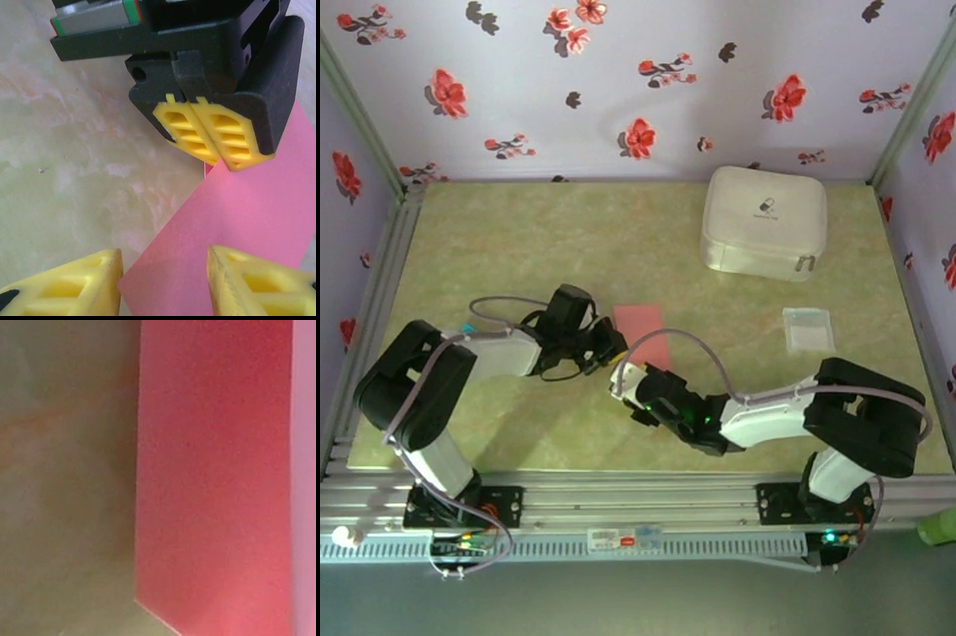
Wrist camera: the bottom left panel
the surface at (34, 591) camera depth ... 3.8 in
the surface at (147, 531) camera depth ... 3.9 in
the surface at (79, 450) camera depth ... 3.6 in
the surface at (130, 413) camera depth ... 3.7 in
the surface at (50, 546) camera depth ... 3.7 in
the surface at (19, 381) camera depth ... 3.3 in
